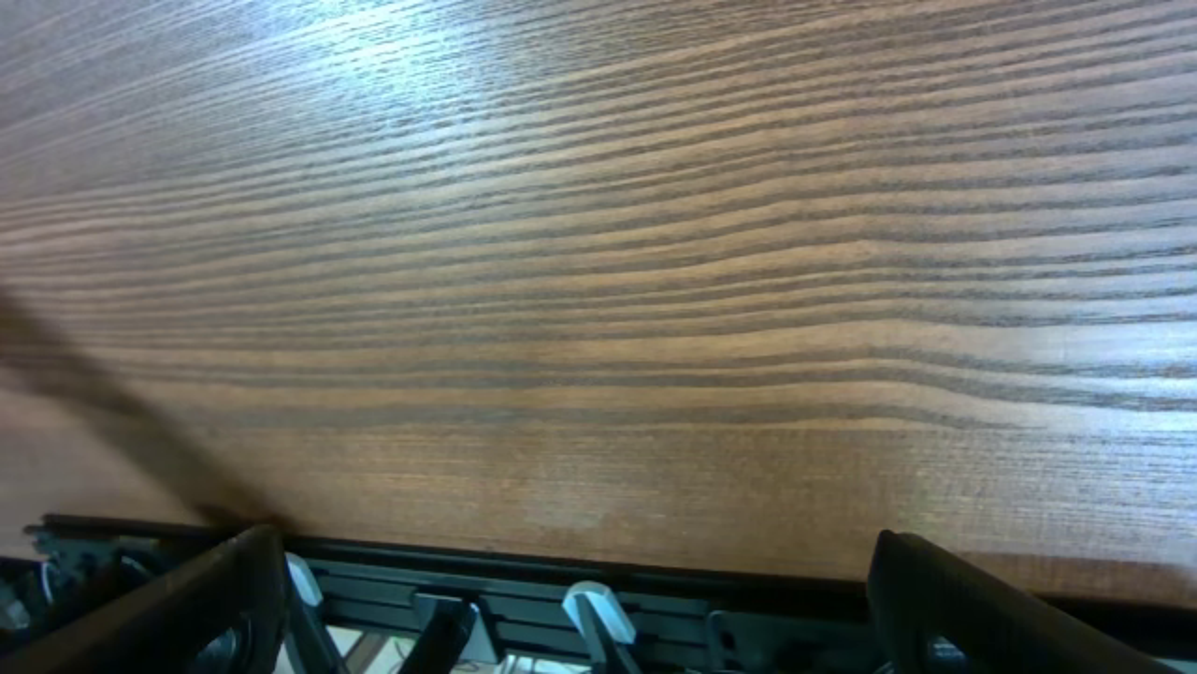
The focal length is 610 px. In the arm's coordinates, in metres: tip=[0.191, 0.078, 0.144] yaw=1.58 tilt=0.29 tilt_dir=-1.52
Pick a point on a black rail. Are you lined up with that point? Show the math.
Black rail: at (666, 611)
Going straight down, the gripper lands at: (711, 259)
Offset right in the image ~ -0.005 m
Offset up in the image ~ -0.175 m
Image right, in the arm's axes = (cos(yaw), sin(yaw)) = (cos(1.58), sin(1.58)) = (-0.009, 1.000)
Image up, in the arm's axes = (-sin(yaw), cos(yaw)) = (-1.000, -0.009)
Move = offset right * image right + offset up * image up = -0.005 * (-0.009, 1.000) + (-0.175) * (-1.000, -0.009) = (0.175, -0.003) m
Target = tip + move = (0.191, 0.078) + (0.175, -0.003) = (0.366, 0.075) m
Length of the move = sqrt(0.175**2 + (-0.003)**2) = 0.175 m
Lined up (within 0.02 m)? 0.175 >= 0.02, so no
